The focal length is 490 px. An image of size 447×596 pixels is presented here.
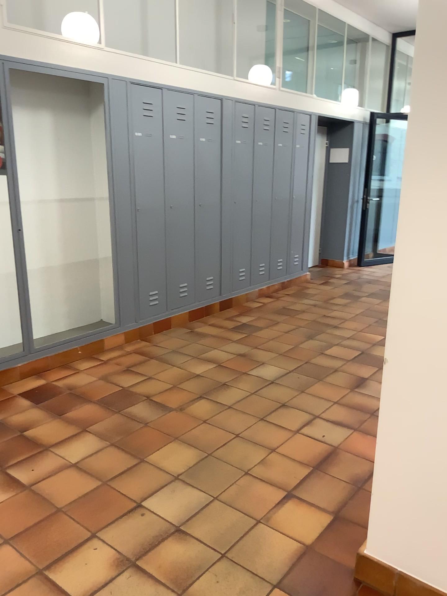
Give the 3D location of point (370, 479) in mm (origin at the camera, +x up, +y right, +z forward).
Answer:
(-705, 553, 1854)

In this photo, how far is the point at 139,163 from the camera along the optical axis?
419cm

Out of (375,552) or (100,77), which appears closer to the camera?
(375,552)

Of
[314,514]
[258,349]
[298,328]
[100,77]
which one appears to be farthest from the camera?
[298,328]

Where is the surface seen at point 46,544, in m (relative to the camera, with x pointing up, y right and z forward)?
(-1.03, -0.72, 2.02)

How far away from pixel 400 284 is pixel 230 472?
1429mm

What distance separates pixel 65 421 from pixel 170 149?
103 inches

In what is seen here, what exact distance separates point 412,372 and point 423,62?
930 millimetres

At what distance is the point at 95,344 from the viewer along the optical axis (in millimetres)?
4168

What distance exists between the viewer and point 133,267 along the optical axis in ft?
14.0

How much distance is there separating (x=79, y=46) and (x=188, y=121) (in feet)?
3.97

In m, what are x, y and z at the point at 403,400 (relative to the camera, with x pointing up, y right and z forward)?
(-0.36, 0.59, 1.63)

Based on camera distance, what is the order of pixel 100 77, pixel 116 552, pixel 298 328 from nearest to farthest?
pixel 116 552 → pixel 100 77 → pixel 298 328

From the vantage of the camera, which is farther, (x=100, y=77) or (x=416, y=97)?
(x=100, y=77)

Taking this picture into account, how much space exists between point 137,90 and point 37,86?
0.78 m

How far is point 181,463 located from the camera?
2.59 m

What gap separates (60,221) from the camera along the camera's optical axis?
414cm

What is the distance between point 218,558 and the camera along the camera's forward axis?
1955 millimetres

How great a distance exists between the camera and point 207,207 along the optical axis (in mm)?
4996

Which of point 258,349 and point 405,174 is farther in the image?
point 258,349

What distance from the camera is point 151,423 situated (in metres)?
2.98

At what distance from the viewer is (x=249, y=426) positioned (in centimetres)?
297

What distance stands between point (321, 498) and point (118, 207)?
2.76 meters
